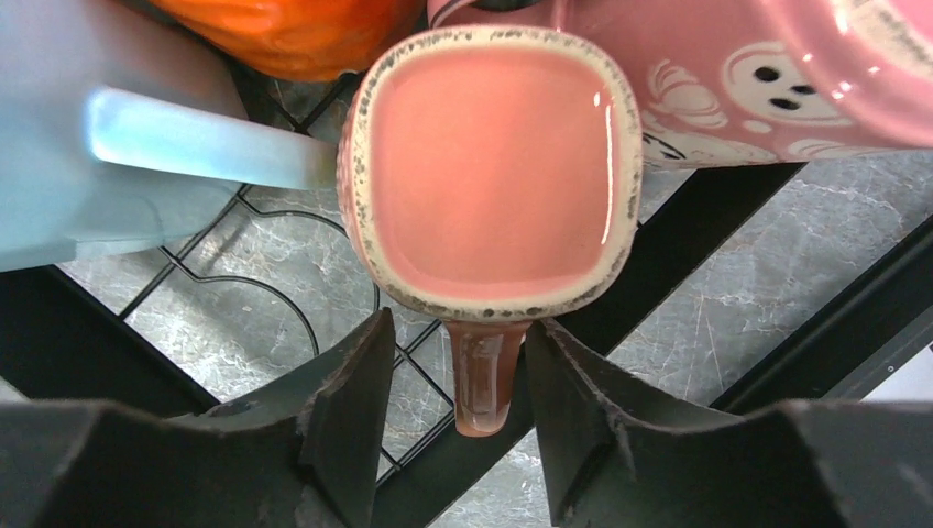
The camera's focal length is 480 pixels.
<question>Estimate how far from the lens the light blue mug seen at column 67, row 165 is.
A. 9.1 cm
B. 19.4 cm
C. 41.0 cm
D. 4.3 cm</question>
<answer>A</answer>
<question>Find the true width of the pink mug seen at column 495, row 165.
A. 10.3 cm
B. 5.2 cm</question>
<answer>B</answer>
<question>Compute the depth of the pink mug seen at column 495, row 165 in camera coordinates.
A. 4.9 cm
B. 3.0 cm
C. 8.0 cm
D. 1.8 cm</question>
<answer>C</answer>
